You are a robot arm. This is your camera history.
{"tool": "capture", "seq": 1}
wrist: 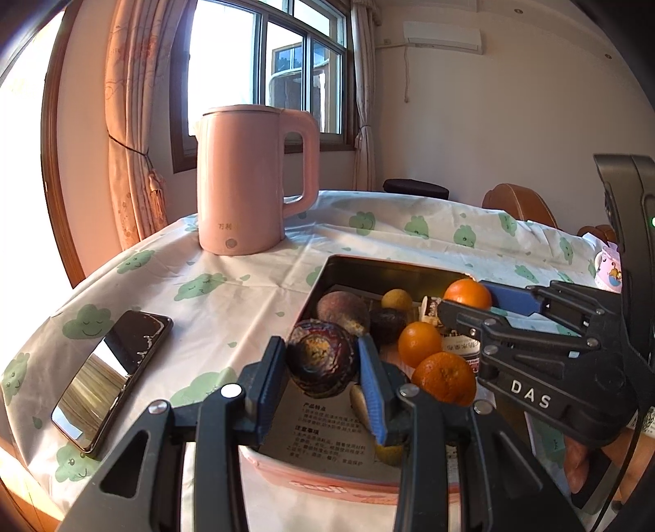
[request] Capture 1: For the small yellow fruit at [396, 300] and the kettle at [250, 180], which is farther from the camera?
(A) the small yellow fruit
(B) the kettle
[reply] (B) the kettle
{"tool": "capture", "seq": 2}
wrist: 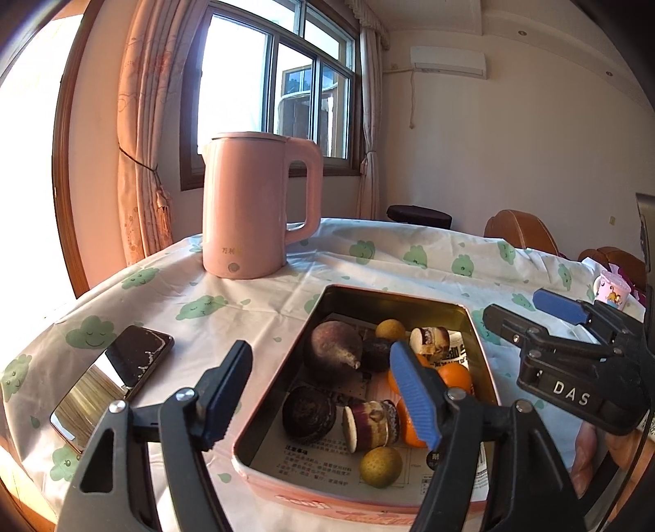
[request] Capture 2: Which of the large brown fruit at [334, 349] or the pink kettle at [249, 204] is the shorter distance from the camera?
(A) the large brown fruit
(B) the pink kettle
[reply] (A) the large brown fruit
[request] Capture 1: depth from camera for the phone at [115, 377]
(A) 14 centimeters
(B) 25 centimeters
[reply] (A) 14 centimeters
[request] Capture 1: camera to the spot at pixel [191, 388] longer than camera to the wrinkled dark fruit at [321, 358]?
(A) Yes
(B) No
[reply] (A) Yes
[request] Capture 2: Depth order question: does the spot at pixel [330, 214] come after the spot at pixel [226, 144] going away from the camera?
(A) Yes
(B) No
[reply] (A) Yes
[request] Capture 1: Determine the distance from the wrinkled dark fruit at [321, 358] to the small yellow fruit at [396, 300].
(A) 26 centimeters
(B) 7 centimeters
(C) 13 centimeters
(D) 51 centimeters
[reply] (C) 13 centimeters
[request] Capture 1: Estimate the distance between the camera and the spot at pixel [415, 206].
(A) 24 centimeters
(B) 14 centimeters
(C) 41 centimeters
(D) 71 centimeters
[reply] (C) 41 centimeters
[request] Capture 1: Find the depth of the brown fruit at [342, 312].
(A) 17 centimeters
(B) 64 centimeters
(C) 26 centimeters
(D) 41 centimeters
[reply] (A) 17 centimeters
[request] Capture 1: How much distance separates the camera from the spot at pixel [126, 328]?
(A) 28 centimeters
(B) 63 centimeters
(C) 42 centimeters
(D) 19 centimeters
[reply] (D) 19 centimeters
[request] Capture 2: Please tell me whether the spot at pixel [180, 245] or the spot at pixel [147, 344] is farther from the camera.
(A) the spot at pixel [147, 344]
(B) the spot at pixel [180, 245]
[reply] (B) the spot at pixel [180, 245]
